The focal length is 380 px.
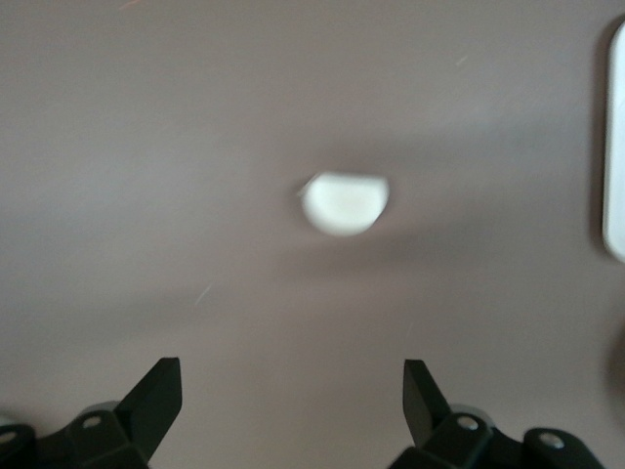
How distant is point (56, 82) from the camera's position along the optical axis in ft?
1.010

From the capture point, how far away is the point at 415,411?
0.131 m

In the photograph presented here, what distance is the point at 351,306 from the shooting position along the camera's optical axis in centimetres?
35.9

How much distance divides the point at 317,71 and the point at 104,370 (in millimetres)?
336

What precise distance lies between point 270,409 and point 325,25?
0.355 meters

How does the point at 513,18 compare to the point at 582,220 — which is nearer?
the point at 513,18

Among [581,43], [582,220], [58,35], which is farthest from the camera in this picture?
[582,220]

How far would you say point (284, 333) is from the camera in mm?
359

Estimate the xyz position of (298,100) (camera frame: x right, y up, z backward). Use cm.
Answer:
(-1.5, 11.8, -32.2)

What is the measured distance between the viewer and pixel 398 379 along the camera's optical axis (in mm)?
375

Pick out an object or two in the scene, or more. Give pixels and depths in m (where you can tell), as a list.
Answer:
- tray (615, 146)
- bun (343, 201): 0.312 m

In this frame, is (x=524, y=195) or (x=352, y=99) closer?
(x=352, y=99)

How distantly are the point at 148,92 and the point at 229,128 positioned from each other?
0.237ft

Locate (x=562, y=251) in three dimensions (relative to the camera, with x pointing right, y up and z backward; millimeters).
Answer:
(238, -12, -361)

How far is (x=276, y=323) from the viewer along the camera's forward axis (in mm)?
357

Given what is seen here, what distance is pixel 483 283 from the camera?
1.189ft

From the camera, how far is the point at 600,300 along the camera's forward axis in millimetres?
372

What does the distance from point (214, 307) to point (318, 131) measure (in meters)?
0.185
